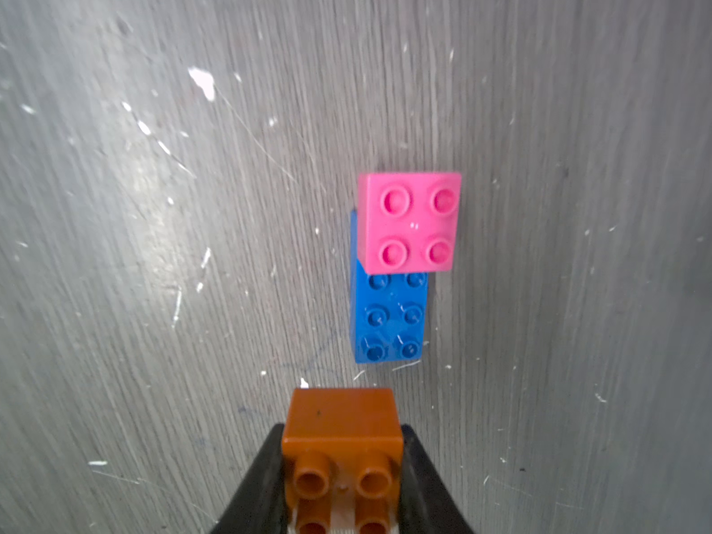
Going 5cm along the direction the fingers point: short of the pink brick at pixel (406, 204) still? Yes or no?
No.
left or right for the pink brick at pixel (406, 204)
Right, I think.
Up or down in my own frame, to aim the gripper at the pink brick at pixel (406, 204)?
It's up.
